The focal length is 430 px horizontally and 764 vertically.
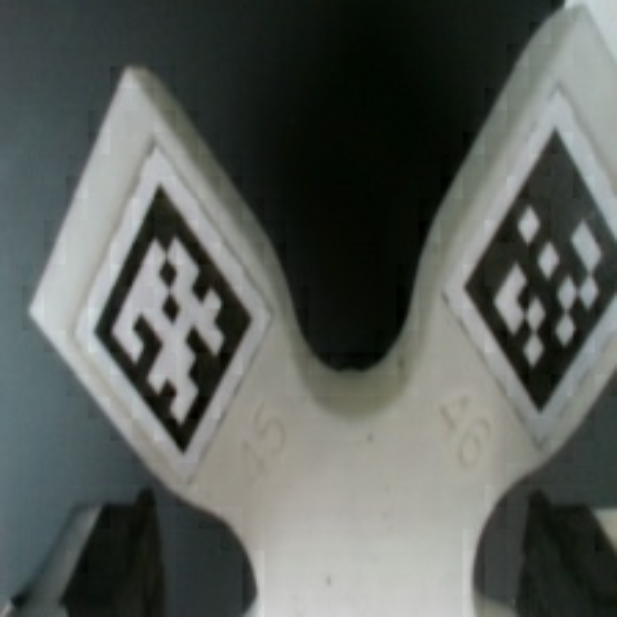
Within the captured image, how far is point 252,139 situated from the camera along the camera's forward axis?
108 millimetres

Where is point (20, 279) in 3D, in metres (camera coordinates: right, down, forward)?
(-0.077, -0.004, 0.115)

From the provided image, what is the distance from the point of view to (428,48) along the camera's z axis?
0.342ft

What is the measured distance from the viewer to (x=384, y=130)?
0.11 meters

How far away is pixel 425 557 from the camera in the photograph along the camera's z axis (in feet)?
0.27

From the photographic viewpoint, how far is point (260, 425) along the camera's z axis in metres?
0.08

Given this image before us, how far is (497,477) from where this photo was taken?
7.8cm

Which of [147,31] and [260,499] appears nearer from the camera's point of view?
[260,499]

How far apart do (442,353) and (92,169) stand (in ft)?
0.20

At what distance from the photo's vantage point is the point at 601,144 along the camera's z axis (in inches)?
2.71

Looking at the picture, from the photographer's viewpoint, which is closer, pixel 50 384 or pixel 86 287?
pixel 86 287

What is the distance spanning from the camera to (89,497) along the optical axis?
12.5cm

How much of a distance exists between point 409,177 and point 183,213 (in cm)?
5.9

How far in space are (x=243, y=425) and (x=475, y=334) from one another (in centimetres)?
4.2

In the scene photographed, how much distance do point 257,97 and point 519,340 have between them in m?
0.07

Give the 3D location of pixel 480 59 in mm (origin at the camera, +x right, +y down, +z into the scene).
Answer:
(40, -33, 104)

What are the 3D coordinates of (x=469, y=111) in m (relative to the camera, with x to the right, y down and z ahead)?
(0.038, -0.026, 0.106)

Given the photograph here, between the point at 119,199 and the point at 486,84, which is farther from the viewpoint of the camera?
the point at 486,84

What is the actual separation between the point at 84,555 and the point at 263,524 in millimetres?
30

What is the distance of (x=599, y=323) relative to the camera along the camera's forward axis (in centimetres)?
7.3
